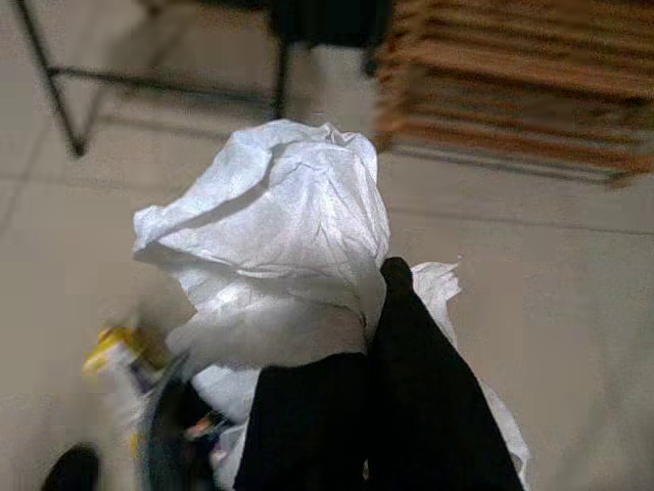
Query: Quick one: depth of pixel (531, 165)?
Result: 89.2 cm.
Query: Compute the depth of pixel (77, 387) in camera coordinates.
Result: 62.7 cm.
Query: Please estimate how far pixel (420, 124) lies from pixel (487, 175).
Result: 18.4 cm.
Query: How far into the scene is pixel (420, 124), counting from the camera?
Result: 83.4 cm.
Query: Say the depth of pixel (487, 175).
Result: 86.9 cm.
